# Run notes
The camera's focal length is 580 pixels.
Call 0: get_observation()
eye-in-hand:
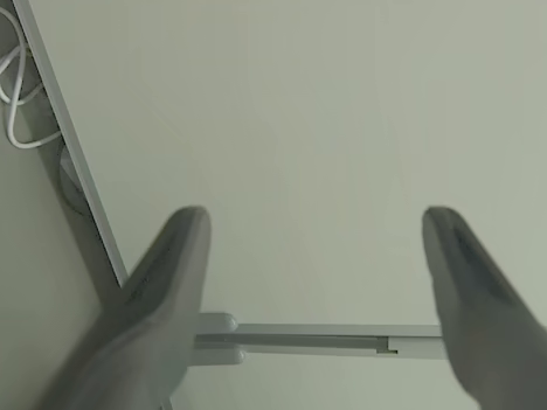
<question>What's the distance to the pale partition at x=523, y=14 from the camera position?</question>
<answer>60.8 cm</answer>
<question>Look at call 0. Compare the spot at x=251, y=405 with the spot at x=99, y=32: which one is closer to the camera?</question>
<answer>The spot at x=99, y=32</answer>
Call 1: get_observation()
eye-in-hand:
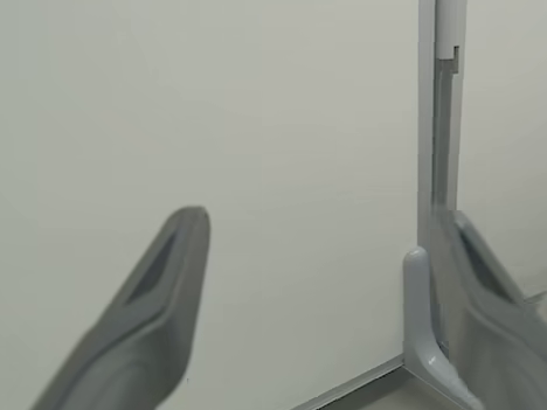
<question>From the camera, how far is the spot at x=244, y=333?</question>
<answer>67.1 cm</answer>
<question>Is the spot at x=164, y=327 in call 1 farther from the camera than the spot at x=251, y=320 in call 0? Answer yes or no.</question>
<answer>No</answer>
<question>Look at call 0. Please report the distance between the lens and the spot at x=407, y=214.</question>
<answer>78.5 cm</answer>
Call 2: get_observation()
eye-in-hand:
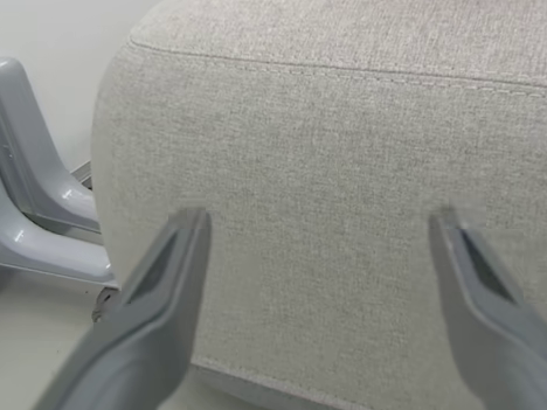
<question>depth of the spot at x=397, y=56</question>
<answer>26.5 cm</answer>
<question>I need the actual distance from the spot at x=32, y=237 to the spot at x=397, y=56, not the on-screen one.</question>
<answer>48.6 cm</answer>
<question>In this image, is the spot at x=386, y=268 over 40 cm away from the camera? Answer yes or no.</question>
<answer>No</answer>
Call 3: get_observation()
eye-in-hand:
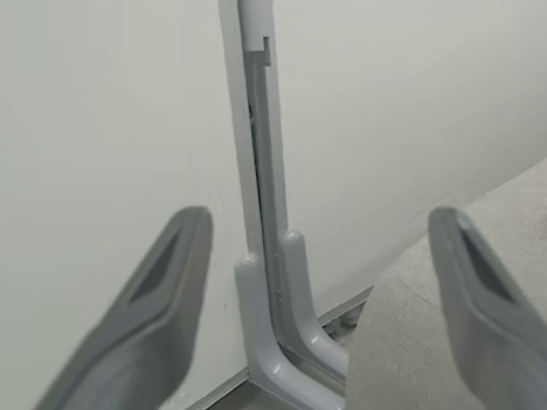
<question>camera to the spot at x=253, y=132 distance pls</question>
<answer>70.1 cm</answer>
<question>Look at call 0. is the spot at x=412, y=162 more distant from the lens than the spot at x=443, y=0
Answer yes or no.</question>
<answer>Yes</answer>
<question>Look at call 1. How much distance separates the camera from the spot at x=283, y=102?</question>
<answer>60.3 cm</answer>
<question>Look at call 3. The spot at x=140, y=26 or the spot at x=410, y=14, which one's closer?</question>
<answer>The spot at x=140, y=26</answer>
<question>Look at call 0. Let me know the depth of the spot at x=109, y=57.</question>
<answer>73.7 cm</answer>
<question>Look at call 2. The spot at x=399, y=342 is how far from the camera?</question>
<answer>30.8 cm</answer>
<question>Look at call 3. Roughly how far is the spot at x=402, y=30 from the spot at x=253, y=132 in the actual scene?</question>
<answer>30.7 cm</answer>
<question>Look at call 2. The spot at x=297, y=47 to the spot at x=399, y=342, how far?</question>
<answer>16.7 cm</answer>
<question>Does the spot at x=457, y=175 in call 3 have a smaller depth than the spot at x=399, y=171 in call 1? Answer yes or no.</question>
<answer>No</answer>
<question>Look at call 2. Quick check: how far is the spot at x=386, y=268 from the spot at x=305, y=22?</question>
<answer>13.5 cm</answer>
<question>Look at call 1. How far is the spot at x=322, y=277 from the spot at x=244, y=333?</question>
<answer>11.3 cm</answer>
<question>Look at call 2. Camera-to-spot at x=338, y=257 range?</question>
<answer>29.6 cm</answer>
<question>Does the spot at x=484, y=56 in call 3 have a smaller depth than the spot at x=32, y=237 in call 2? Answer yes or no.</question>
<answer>No</answer>
